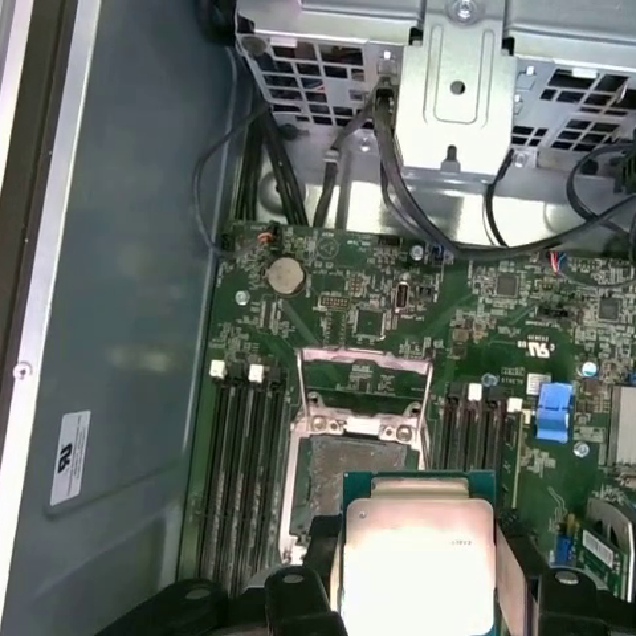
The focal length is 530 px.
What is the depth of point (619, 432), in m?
0.28
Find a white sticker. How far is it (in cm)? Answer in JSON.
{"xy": [68, 457], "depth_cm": 17.6}
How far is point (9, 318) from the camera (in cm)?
14.2
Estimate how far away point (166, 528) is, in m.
0.27
